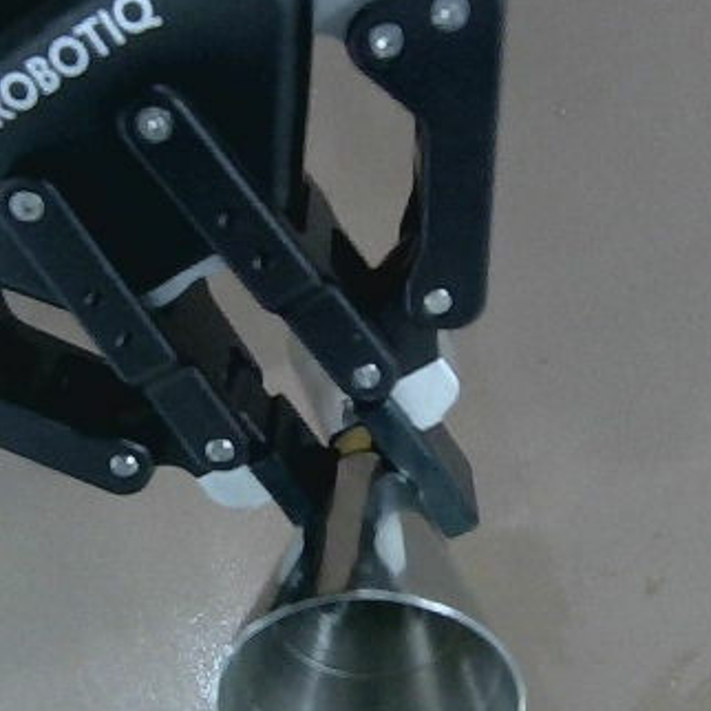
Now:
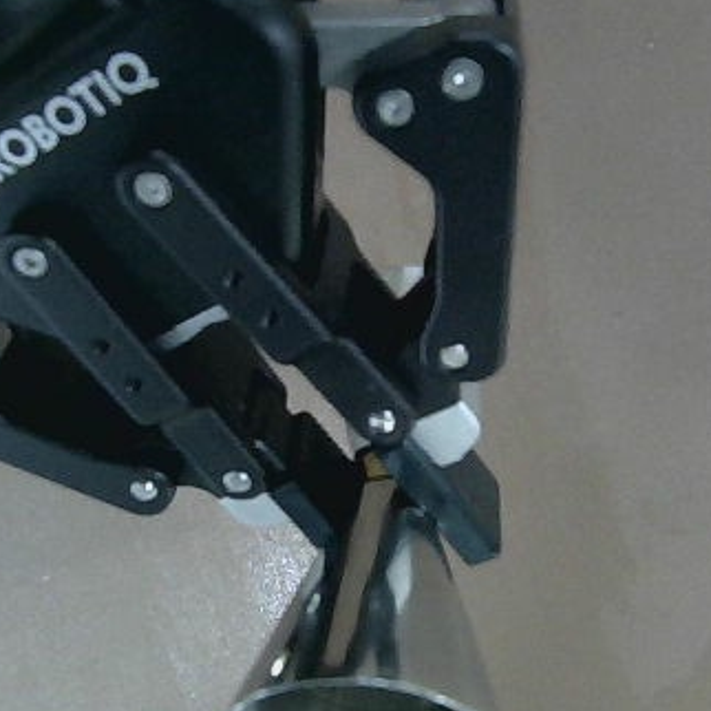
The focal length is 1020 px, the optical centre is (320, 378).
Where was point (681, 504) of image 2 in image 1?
[611, 546]
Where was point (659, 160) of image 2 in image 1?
[576, 215]
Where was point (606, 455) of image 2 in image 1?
[538, 500]
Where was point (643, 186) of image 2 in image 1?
[563, 239]
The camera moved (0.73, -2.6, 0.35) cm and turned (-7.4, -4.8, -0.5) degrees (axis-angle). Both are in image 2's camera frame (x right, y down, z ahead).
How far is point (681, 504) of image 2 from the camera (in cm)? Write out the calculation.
Same point in image 1: (611, 546)
Lens distortion: small
Without the rotation = (611, 546) rotated by (7.4, 4.8, 0.5) degrees = (701, 418)
Parallax in y = 418 - 504 = -86 px
Pixels from centre = 418 - 378 = 40 px
Depth = (focal length * move down - pixels from centre * move ahead) / parallax = (1020 * (-2.6) - 40 * 0.35) / (-86) = (-2652 - 14) / (-86) = -2666 / (-86) = 31.0 cm
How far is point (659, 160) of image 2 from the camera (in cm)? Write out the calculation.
Same point in image 1: (576, 215)
Lens distortion: small
Without the rotation = (576, 215) rotated by (7.4, 4.8, 0.5) degrees = (681, 73)
Parallax in y = 73 - 160 = -87 px
Pixels from centre = 73 - 378 = -305 px
Depth = (focal length * move down - pixels from centre * move ahead) / parallax = (1020 * (-2.6) - (-305) * 0.35) / (-87) = (-2652 - (-106.75)) / (-87) = -2545.25 / (-87) = 29.3 cm
